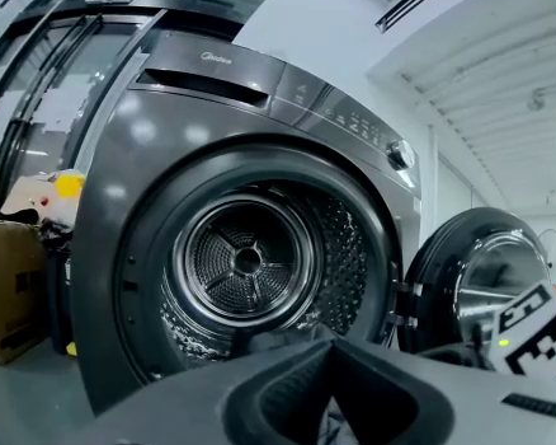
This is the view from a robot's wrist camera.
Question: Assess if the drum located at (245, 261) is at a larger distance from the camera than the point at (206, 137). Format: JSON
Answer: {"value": true}

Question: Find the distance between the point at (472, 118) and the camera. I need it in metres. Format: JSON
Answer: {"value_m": 1.519}

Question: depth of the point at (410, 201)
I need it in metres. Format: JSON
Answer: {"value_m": 0.347}

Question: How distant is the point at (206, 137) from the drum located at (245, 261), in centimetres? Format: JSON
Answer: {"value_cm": 53.4}

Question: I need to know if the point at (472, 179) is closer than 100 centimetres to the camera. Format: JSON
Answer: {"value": false}

